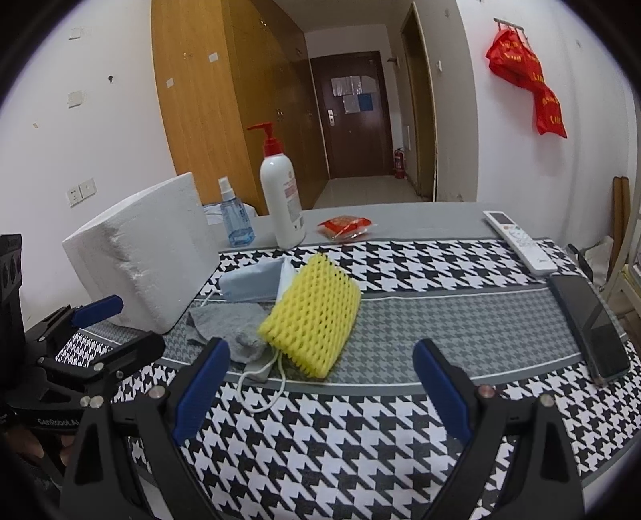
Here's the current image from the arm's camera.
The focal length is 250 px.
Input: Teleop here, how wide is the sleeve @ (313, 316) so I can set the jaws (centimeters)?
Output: ~6.8cm.
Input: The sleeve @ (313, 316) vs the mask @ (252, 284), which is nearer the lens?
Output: The sleeve.
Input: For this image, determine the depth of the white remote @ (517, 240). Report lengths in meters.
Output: ~0.271m.
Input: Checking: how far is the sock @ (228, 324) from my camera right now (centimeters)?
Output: ~23.5cm.
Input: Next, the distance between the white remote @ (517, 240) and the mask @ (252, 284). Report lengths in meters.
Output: ~0.366m.
